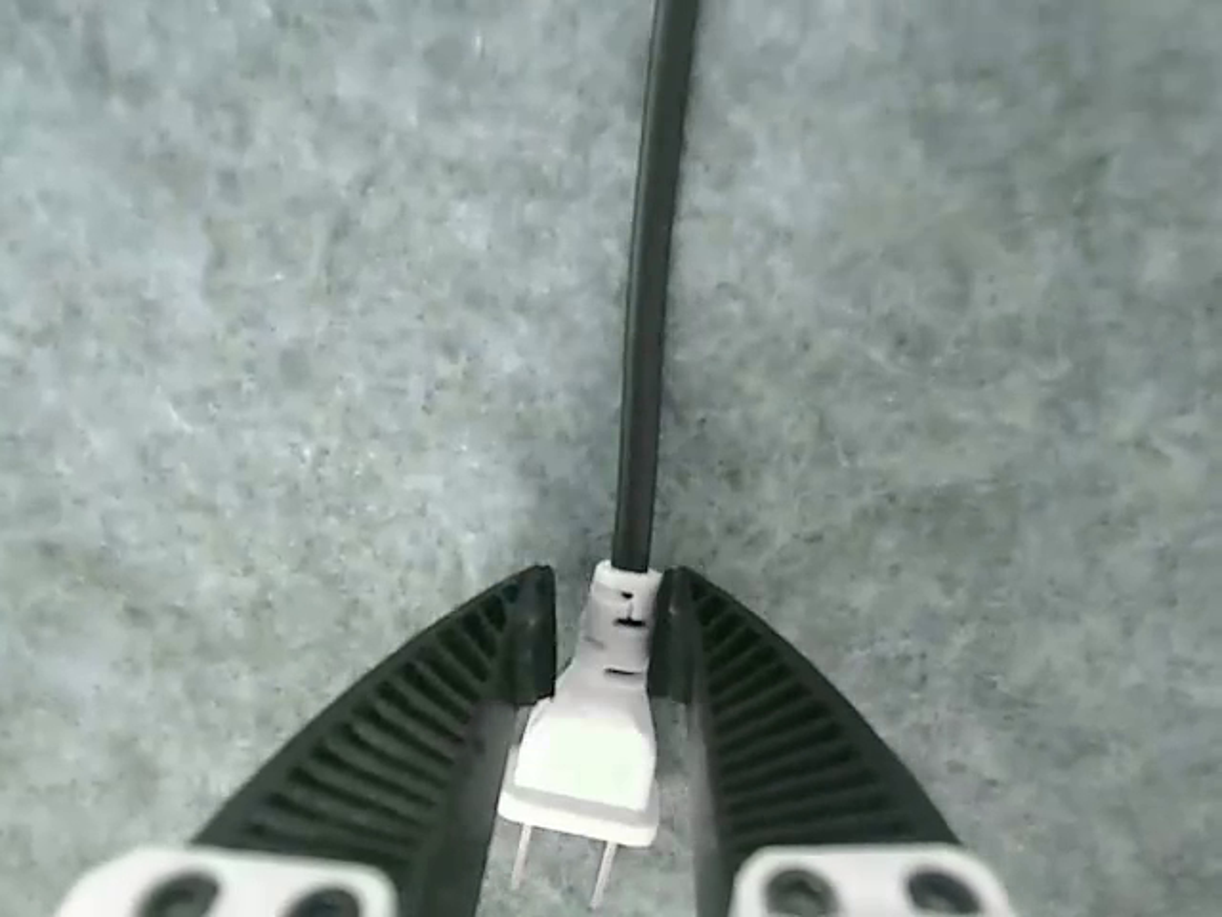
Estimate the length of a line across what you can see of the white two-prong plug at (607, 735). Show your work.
Real size ≈ 1.9 cm
Endpoints: (529, 718), (656, 746)
Apparent size = √((656 - 529)² + (746 - 718)²) = 130 px
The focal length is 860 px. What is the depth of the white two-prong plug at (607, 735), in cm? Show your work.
Depth = focal length × real size / apparent size = 860 × 1.9 / 130 = 12.6 cm
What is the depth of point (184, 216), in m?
0.12
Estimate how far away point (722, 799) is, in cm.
8.6
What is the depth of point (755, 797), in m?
0.09
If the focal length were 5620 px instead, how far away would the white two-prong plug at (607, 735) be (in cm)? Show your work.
Depth = focal length × real size / apparent size = 5620 × 1.9 / 130 = 82.1 cm
